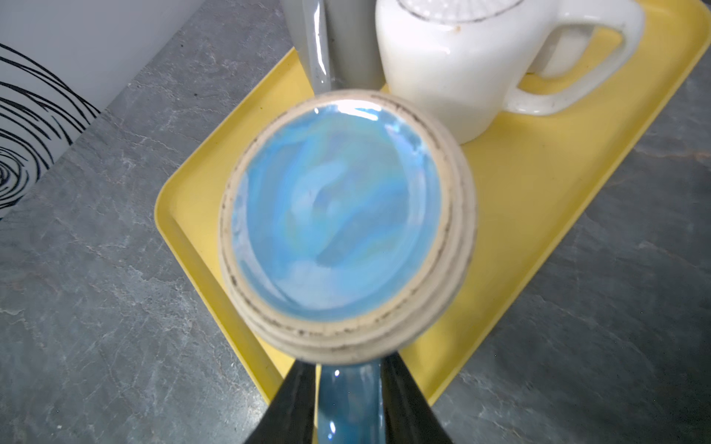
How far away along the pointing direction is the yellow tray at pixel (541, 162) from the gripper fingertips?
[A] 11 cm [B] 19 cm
A
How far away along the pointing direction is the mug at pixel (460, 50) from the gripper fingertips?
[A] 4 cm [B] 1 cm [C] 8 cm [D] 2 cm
C
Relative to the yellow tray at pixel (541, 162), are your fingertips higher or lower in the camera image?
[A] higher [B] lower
B
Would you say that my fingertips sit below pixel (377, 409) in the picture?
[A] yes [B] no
B
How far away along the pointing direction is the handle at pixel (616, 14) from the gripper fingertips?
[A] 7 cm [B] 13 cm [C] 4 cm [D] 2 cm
A
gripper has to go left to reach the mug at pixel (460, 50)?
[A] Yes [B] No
B
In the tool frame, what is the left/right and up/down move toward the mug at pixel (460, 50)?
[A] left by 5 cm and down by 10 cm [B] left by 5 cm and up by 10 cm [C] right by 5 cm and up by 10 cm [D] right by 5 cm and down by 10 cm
C
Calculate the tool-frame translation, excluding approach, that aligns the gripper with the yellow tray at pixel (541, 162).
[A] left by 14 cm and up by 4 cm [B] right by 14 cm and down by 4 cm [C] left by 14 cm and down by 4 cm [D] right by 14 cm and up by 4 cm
D
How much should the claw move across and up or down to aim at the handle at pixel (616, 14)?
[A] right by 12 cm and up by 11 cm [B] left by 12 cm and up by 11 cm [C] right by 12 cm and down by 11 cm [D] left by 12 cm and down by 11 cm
A
